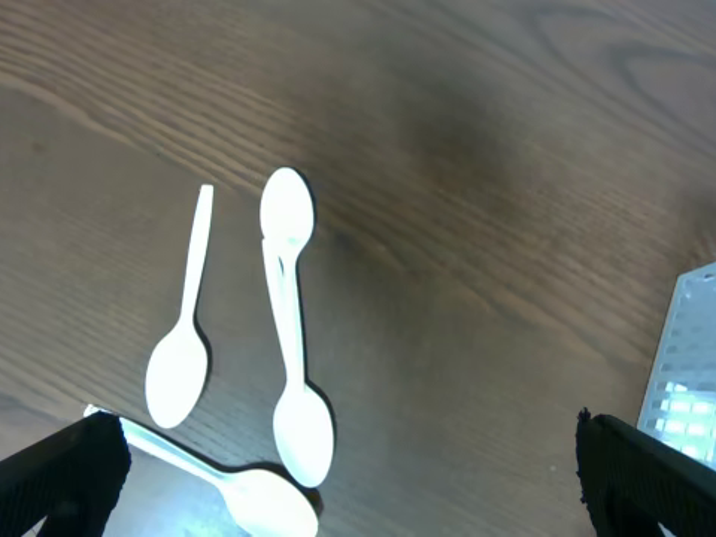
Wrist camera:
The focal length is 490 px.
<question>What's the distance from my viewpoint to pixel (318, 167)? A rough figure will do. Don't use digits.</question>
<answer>fourteen inches</answer>
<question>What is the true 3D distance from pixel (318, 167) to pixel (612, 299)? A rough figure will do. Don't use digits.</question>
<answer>ten inches</answer>
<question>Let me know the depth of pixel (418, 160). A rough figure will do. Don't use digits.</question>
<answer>fifteen inches</answer>
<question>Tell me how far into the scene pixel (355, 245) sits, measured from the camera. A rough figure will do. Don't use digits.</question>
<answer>fourteen inches</answer>
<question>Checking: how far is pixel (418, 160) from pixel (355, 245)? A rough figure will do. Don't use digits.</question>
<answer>three inches</answer>
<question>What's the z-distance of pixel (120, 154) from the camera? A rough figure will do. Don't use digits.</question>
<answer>fourteen inches</answer>
